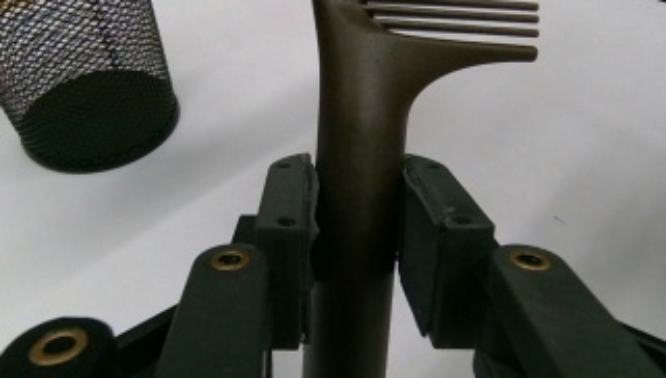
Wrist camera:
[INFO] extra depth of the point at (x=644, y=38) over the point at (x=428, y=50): 25 cm
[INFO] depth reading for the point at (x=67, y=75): 19 cm
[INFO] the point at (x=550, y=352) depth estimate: 5 cm
